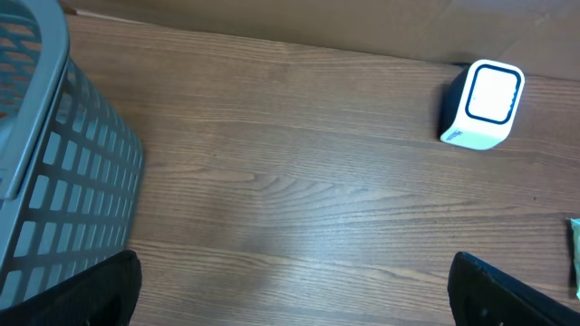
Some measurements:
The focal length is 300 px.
What is the true 3D distance from the spot at column 53, row 282 to the spot at column 54, row 21 in meters? Leave out the unit. Answer: 0.230
Looking at this photo, what's the depth of the spot at column 82, row 40 in meters? Leave out the unit. Answer: 0.528
If I'm looking through this camera, how far away is the spot at column 53, row 282 in meters? Leave out the unit. Answer: 0.271
Tell me the distance between the camera and the spot at column 152, row 181. (Unit: meters) Leave out the unit. Answer: 0.472
Compared with the spot at column 381, row 44, is the spot at column 290, row 279 farther from the camera? Reply YES or NO. Answer: NO.
How far from the camera would you say the spot at column 54, row 21 is in meters? Leave out the unit. Answer: 0.231
Say whether the spot at column 15, row 206 is located less than 0.1 m from the camera that shot this. Reply YES or NO. Answer: NO.
